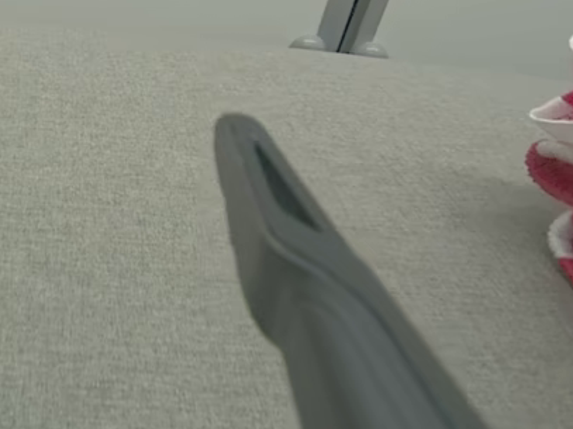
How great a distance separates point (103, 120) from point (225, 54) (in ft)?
0.394

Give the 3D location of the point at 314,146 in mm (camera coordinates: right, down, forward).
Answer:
(13, -33, 343)

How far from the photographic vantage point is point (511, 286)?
0.302 metres

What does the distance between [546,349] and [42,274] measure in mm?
178

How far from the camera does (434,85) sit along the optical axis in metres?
0.448

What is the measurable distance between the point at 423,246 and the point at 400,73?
6.88 inches

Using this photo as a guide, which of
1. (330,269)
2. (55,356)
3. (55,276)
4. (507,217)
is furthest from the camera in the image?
(507,217)

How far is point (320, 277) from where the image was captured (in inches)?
3.14

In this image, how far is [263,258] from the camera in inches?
3.35

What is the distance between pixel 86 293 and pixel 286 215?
166 mm

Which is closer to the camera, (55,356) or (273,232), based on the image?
(273,232)

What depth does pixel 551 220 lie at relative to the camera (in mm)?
345

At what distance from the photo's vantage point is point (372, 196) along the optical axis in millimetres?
322

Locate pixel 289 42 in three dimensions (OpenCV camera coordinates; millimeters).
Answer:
(5, -188, 768)

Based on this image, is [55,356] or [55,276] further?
[55,276]

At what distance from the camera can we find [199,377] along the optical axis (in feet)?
0.743

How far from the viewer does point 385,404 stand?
0.071m

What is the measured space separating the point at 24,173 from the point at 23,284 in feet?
0.198

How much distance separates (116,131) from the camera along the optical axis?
1.028 ft

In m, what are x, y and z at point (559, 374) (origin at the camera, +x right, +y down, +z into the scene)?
(0.089, 0.052, 0.273)

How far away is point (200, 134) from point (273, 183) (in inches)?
9.52

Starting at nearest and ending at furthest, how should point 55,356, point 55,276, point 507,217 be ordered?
point 55,356 < point 55,276 < point 507,217
